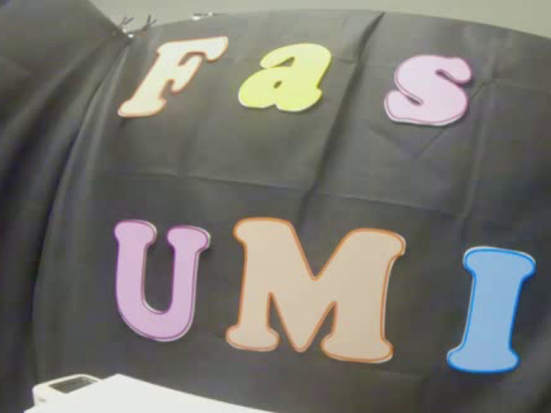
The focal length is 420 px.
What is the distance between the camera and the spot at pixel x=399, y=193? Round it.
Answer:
84 centimetres.
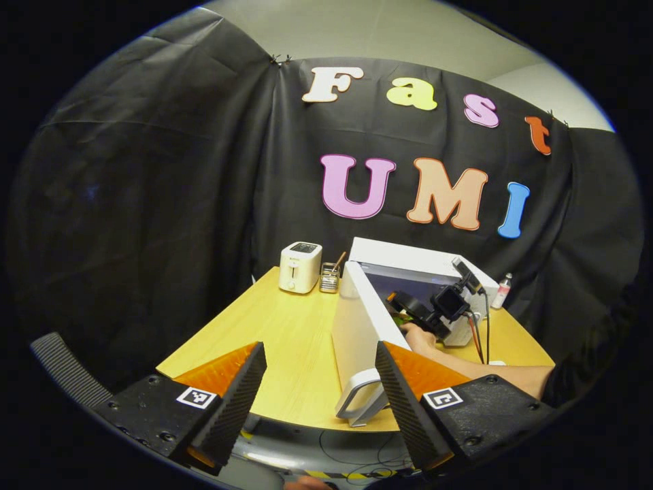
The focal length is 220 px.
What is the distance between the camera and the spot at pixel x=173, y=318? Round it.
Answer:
51 centimetres.
